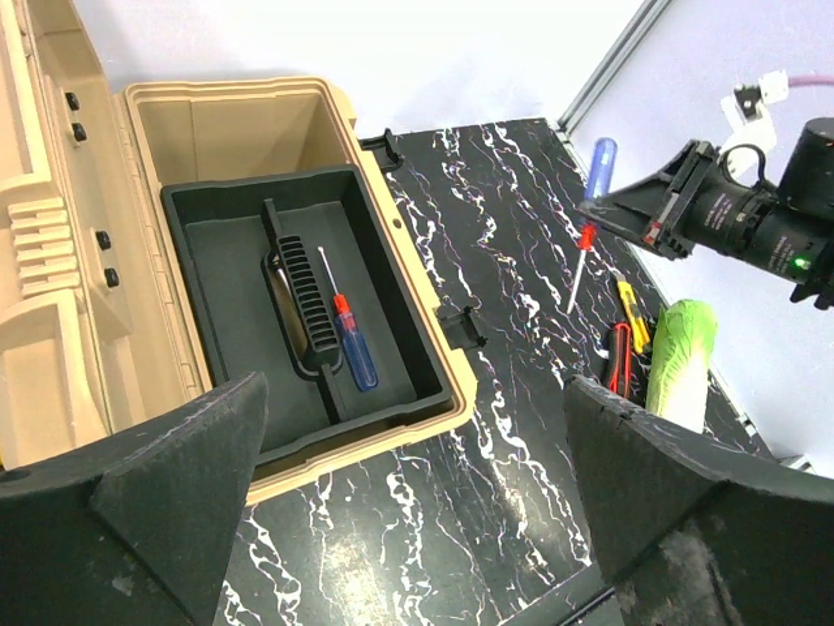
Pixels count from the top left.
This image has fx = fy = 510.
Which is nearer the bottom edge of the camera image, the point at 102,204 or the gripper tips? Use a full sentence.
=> The gripper tips are nearer the bottom of the camera image than the point at 102,204.
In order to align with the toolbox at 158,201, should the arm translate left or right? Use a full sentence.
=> Horizontally, the toolbox at 158,201 is offset from the gripper to the left.
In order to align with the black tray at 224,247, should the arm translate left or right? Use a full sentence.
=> Horizontally, the black tray at 224,247 is offset from the gripper to the left.
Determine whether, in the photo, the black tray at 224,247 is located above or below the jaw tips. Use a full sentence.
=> The black tray at 224,247 appears above the jaw tips in the photo.
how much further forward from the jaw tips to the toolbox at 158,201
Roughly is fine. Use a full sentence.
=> To be level with the toolbox at 158,201, the gripper must still advance 31 cm.
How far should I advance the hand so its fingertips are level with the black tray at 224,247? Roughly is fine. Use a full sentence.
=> Ignoring sideways offset, the black tray at 224,247 is ahead of the fingertips along the approach axis by 31 cm.
